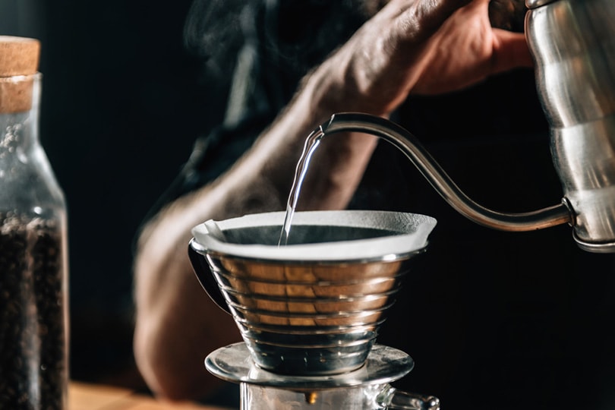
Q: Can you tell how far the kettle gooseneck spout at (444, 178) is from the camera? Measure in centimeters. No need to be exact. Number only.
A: 54
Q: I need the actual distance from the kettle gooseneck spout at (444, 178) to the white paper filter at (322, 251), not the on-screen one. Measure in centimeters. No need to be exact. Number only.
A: 8
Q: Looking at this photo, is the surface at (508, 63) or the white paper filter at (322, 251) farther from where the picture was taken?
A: surface at (508, 63)
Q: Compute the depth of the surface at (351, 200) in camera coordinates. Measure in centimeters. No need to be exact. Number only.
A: 70
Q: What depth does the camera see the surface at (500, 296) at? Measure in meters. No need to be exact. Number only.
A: 0.67
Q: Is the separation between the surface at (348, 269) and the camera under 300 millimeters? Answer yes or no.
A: No
